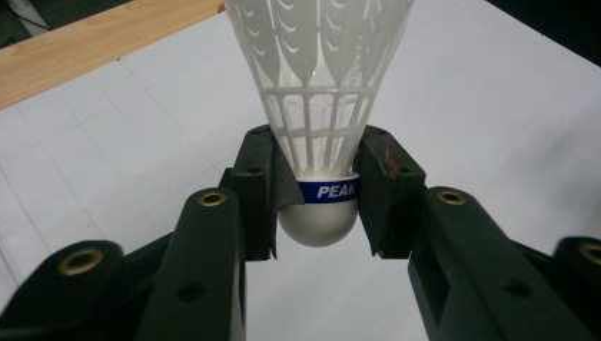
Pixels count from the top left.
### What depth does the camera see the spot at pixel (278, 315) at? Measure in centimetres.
About 19.8 cm

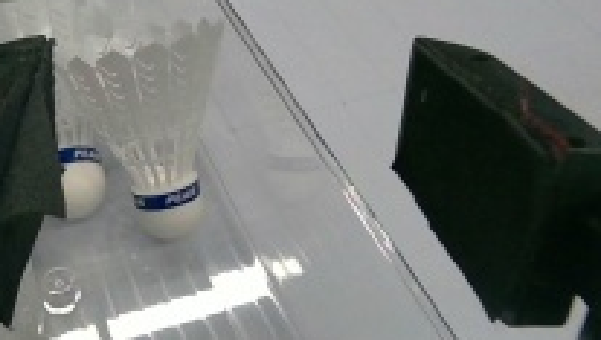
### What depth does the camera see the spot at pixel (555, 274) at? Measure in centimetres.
About 8.9 cm

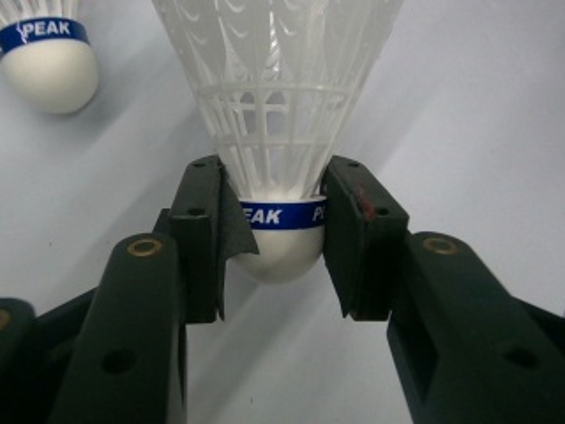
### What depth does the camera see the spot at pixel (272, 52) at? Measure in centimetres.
About 6.7 cm

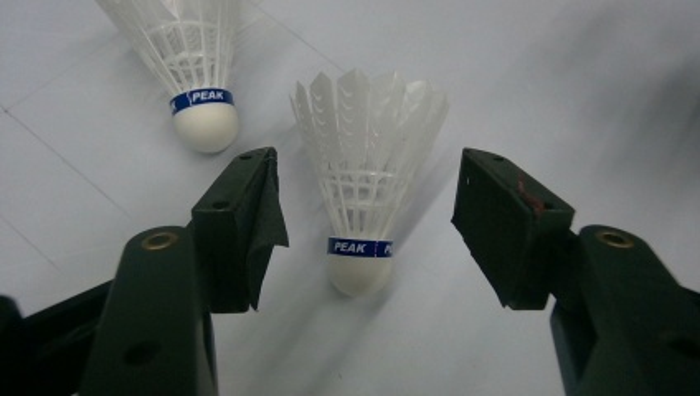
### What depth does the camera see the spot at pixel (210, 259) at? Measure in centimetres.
About 8.0 cm

